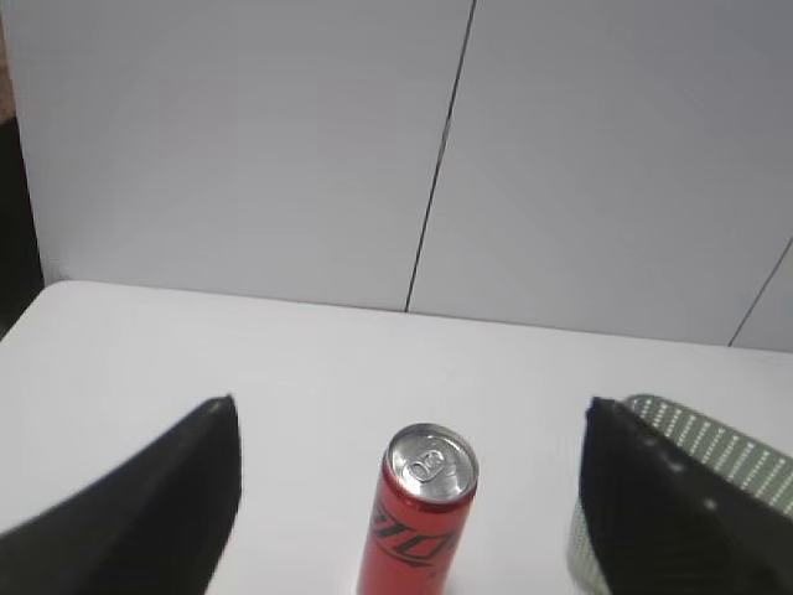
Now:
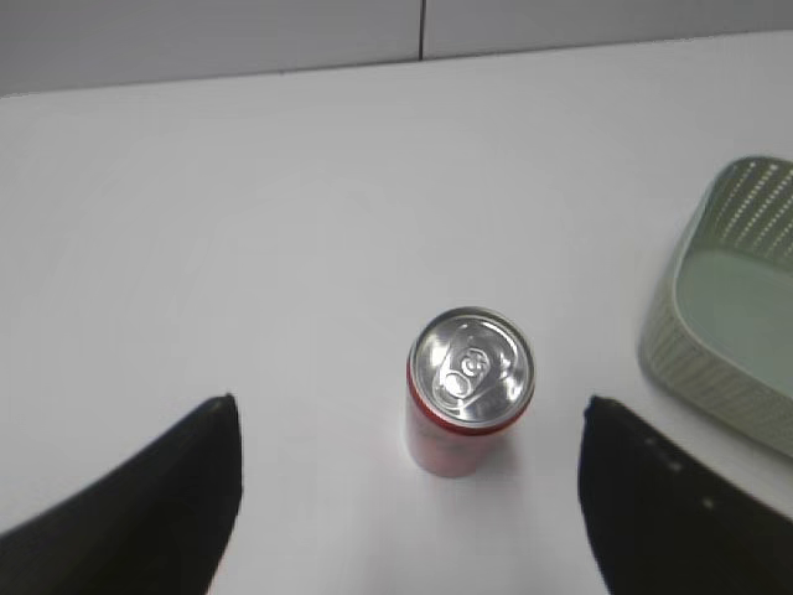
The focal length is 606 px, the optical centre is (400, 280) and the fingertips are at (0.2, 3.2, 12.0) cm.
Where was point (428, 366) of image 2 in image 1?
[399, 458]
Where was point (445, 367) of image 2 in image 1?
[412, 460]
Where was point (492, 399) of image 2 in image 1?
[445, 487]
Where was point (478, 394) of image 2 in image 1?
[436, 481]
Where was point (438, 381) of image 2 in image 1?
[407, 468]
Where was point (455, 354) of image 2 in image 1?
[420, 452]
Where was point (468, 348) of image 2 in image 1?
[430, 450]
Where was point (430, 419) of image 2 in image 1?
[398, 497]
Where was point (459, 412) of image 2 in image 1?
[421, 492]
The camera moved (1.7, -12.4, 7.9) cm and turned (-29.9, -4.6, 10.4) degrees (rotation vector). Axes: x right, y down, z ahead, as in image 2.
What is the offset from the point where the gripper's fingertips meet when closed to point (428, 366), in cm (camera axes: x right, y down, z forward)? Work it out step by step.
Match in image 1: (399, 458)
Lens distortion: small
Without the rotation = (399, 458) rotated by (29.9, 4.6, -10.4) degrees = (451, 128)
Disparity in y = 128 − 366 = -238 px
Pixels from centre = 128 − 280 = -152 px
Depth = (focal length × move down − pixels from centre × move ahead) / disparity = (606 × (-12.4) − (-152) × 7.9) / (-238) = (-7514.4 − (-1200.8)) / (-238) = -6313.6 / (-238) = 26.5 cm
Right of the camera = (x − centre x) × depth / focal length = (428 − 400) × 26.5 / 606 = 1.2 cm
Down from the camera = (y − centre y) × depth / focal length = (366 − 280) × 26.5 / 606 = 3.8 cm
Offset = (right, down, depth) − fingertips = (1.2, 3.8, 26.5) − (0.2, 3.2, 12.0) = (1.0, 0.6, 14.5) cm
Is that point where the fingertips would close? no
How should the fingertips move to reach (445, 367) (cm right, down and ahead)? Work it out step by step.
Match in image 1: (412, 460)
Lens distortion: small
Without the rotation = (412, 460) rotated by (29.9, 4.6, -10.4) degrees = (464, 128)
Disparity in y = 128 − 367 = -239 px
Pixels from centre = 128 − 280 = -152 px
Depth = (focal length × move down − pixels from centre × move ahead) / disparity = (606 × (-12.4) − (-152) × 7.9) / (-239) = (-7514.4 − (-1200.8)) / (-239) = -6313.6 / (-239) = 26.4 cm
Right of the camera = (x − centre x) × depth / focal length = (445 − 400) × 26.4 / 606 = 2.0 cm
Down from the camera = (y − centre y) × depth / focal length = (367 − 280) × 26.4 / 606 = 3.8 cm
Offset = (right, down, depth) − fingertips = (2.0, 3.8, 26.4) − (0.2, 3.2, 12.0) = (1.8, 0.6, 14.4) cm
Is that point where the fingertips would close? no
